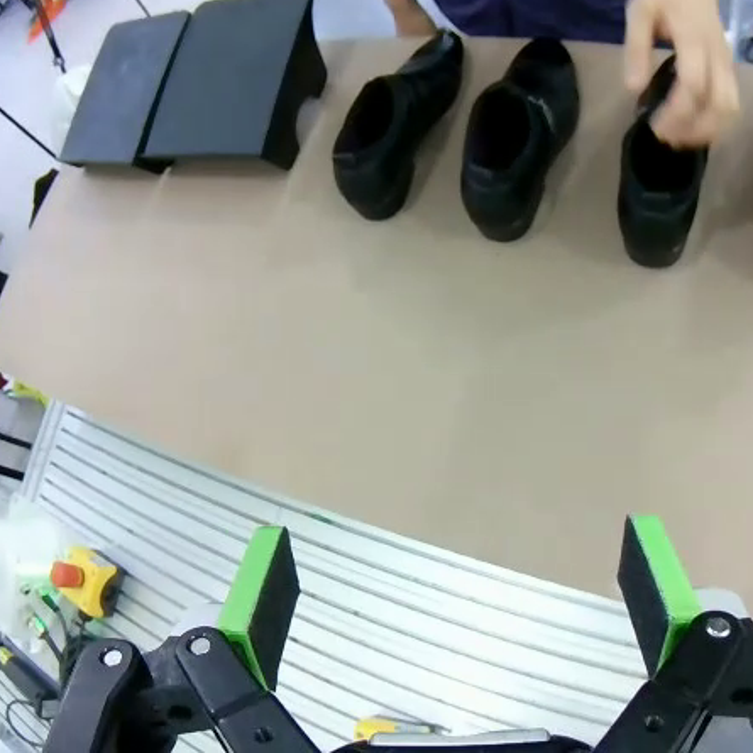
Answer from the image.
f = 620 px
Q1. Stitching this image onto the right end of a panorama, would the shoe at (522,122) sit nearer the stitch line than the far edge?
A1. no

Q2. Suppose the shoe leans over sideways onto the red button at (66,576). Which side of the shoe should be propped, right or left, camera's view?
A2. left

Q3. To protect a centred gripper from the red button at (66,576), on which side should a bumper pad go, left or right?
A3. left

